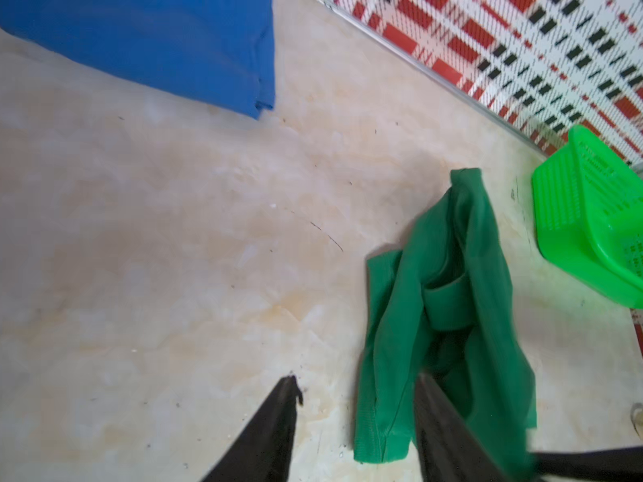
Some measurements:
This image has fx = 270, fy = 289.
A card covers exactly one half of the image, left or right. Which half must it be if the part of the green cloth at pixel (439, 285) is showing?
=> left
To bring the green cloth at pixel (439, 285) to the middle of the view, should the viewport pan right or left?
=> right
To group a napkin with the blue fabric at pixel (195, 49), which side of the photo, left or right, should it be placed on?
=> left
